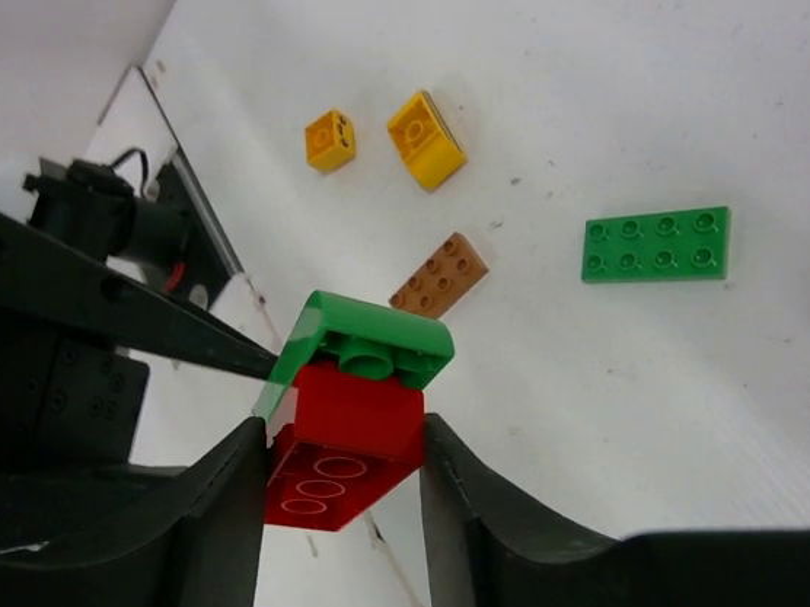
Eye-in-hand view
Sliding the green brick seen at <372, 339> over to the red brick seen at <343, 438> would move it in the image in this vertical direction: down.
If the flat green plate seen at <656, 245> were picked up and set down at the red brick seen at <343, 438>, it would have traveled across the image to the left.
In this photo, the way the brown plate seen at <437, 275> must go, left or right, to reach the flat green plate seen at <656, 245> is right.
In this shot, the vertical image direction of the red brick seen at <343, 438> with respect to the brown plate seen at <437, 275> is down.
